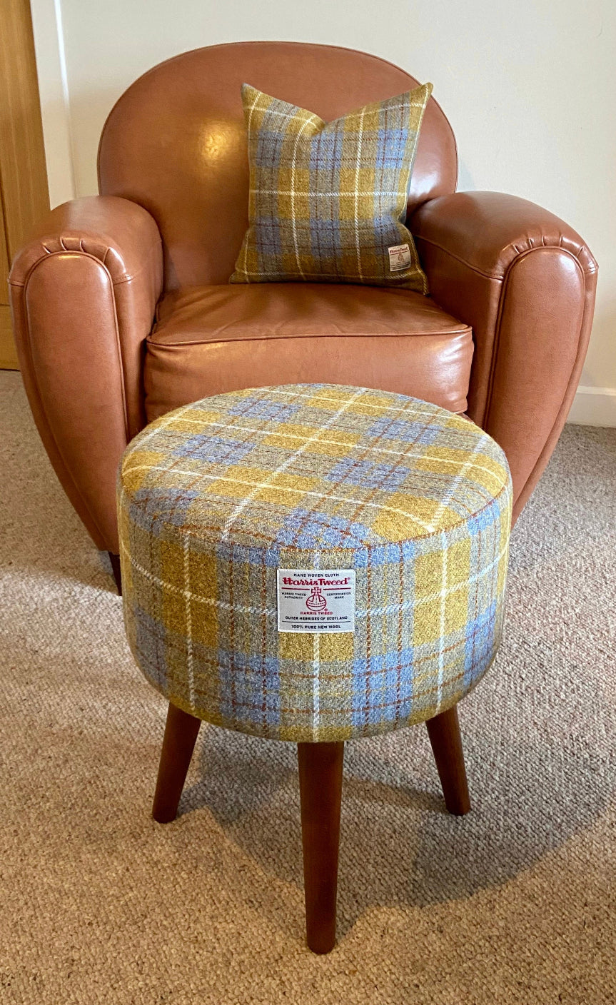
Input: Can you tell me which is farther away, the leather seat cushion at pixel column 305, row 342 or the tweed cushion at pixel column 313, row 519?
Output: leather seat cushion
Input: How far back is the throw pillow at pixel column 332, row 192 relative to pixel column 435, row 450, as seen by the camera? Give it in m.
Output: 0.67
Input: Find the distance between the tan leather armchair at pixel column 215, row 335 and the camera. Give it in m.
Output: 2.05
Input: If I drew a straight line from pixel column 467, row 808 to the tan leather armchair at pixel column 215, row 335, how long would it be? Give it in m.
Output: 0.78
Input: Can you tell how far pixel column 87, row 804 is from the camera? Give it in m.
Output: 1.77
Input: From the viewpoint of this shot, is pixel column 467, row 808 under 4 metres away? Write 1 for yes and 0 for no.
Output: 1
Input: How far does pixel column 81, row 260 lie from the point of view of this shot? Give it in m.
Output: 1.96
